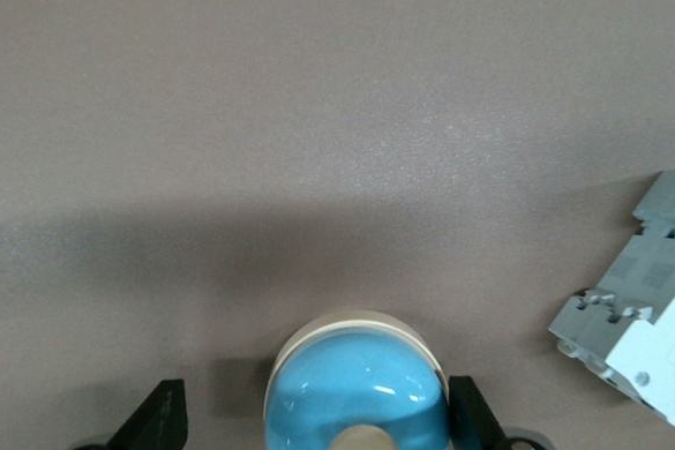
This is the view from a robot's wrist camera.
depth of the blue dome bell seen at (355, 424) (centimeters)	12.3
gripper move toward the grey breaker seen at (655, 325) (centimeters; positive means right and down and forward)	(9.9, -3.4, -3.4)
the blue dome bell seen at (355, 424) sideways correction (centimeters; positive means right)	1.3
